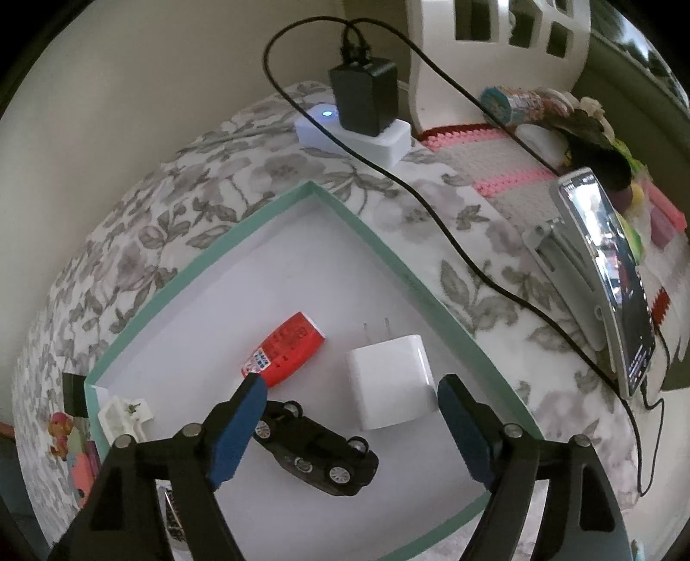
The camera sees the spot at pixel (418, 227) at a depth of 18.1cm.
The camera sees the spot at pixel (332, 528) at a depth of 11.5cm.
The z-distance from the camera to the spot at pixel (191, 335) is 17.4cm.
